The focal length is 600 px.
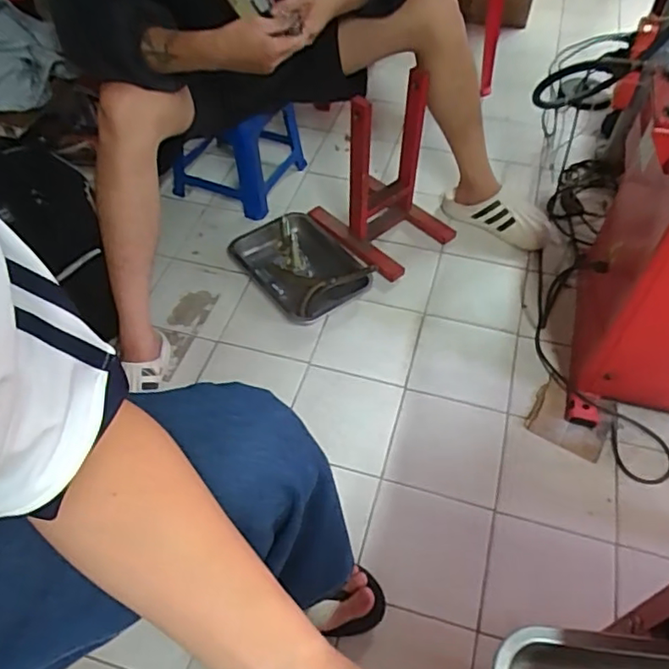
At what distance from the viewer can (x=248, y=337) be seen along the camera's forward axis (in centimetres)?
118.2

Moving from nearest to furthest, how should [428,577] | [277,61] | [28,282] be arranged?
[28,282], [277,61], [428,577]

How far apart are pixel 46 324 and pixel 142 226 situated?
26.09 inches

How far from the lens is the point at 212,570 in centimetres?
36.2

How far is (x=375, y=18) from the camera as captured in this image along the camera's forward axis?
1007mm

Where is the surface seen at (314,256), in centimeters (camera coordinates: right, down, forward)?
(-4.3, -16.9, 128.3)

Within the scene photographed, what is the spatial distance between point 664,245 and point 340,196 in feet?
2.512

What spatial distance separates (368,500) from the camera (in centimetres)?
101.4

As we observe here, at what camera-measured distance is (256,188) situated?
1.312 meters

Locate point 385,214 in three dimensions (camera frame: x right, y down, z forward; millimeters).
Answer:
(114, -268, 1331)

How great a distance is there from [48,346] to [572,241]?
126.2 cm

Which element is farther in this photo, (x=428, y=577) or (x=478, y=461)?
(x=478, y=461)

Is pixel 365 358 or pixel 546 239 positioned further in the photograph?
pixel 546 239

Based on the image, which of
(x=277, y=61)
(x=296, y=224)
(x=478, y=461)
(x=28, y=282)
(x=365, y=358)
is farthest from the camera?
(x=296, y=224)

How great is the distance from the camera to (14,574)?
1.406ft

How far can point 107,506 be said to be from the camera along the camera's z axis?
0.371 metres

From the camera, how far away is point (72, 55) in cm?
89.4

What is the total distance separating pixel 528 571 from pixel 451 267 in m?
0.640

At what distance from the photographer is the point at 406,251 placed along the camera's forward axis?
1325 millimetres

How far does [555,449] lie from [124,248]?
81.9 cm

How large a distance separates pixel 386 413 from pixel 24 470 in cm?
81.8

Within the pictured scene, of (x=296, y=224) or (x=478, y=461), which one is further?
(x=296, y=224)

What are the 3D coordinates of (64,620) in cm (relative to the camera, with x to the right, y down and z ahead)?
(-20.1, 21.3, 44.5)
